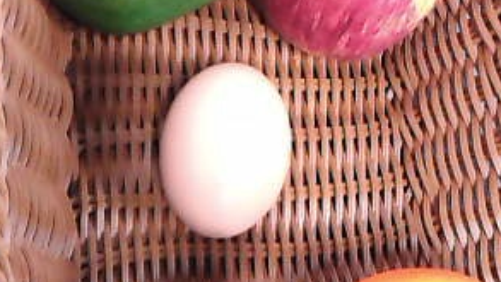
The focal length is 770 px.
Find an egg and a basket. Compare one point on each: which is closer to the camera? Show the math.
Egg: pixel (224, 144), depth ≈ 24.4 cm
Basket: pixel (433, 156), depth ≈ 29.5 cm
Comparison: 24.4 < 29.5
Closer to the camera: egg
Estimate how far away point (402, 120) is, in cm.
30.7
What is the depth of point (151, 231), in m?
0.27
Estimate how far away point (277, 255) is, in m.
0.28
